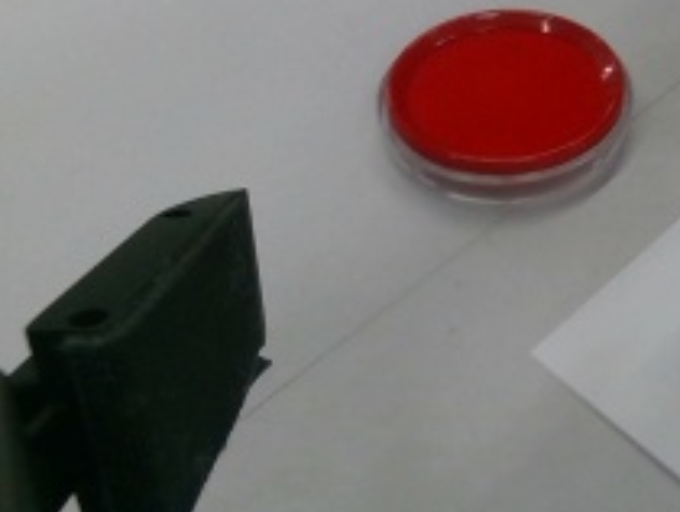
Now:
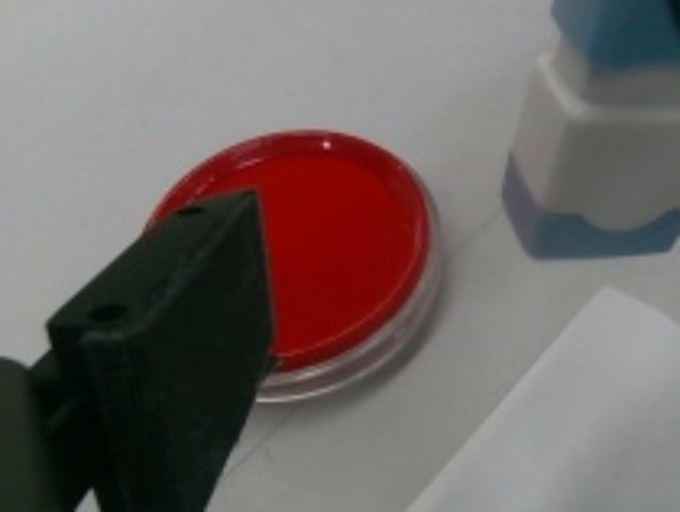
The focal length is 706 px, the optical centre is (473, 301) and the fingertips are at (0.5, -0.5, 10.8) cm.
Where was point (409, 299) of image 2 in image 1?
[607, 136]
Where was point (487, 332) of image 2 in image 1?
[665, 172]
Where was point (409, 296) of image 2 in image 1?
[607, 133]
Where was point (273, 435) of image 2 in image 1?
[493, 227]
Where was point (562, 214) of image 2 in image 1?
out of view
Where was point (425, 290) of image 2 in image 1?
[616, 135]
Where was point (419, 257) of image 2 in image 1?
[612, 110]
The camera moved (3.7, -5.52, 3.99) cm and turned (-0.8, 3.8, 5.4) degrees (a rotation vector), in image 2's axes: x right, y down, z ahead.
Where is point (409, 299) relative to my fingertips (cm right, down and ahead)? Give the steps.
Same point in image 1: (607, 136)
Lens distortion: small
With the camera's turn undone = (607, 136) rotated by (0.8, -3.8, -5.4) degrees = (543, 118)
Disparity in y = 118 - 299 = -181 px
Pixels from centre = 118 - 301 = -183 px
Depth = (focal length * move down - pixels from centre * move ahead) / disparity = (706 * (-5.52) - (-183) * 3.99) / (-181) = (-3897.12 - (-730.17)) / (-181) = -3166.95 / (-181) = 17.5 cm
Right of the camera = (x - centre x) * depth / focal length = (409 - 473) * 17.5 / 706 = -1.6 cm
Down from the camera = (y - centre y) * depth / focal length = (299 - 301) * 17.5 / 706 = 0.0 cm
Offset = (right, down, depth) - fingertips = (-1.6, 0.0, 17.5) - (0.5, -0.5, 10.8) = (-2.1, 0.5, 6.7) cm
Between the fingers? no
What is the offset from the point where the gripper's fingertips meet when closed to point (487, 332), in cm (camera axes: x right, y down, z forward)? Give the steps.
Same point in image 1: (665, 172)
Lens distortion: small
With the camera's turn undone = (665, 172) rotated by (0.8, -3.8, -5.4) degrees = (603, 149)
Disparity in y = 149 - 332 = -183 px
Pixels from centre = 149 - 301 = -152 px
Depth = (focal length * move down - pixels from centre * move ahead) / disparity = (706 * (-5.52) - (-152) * 3.99) / (-183) = (-3897.12 - (-606.48)) / (-183) = -3290.64 / (-183) = 18.0 cm
Right of the camera = (x - centre x) * depth / focal length = (487 - 473) * 18.0 / 706 = 0.4 cm
Down from the camera = (y - centre y) * depth / focal length = (332 - 301) * 18.0 / 706 = 0.8 cm
Offset = (right, down, depth) - fingertips = (0.4, 0.8, 18.0) - (0.5, -0.5, 10.8) = (-0.1, 1.3, 7.2) cm
Between the fingers? no
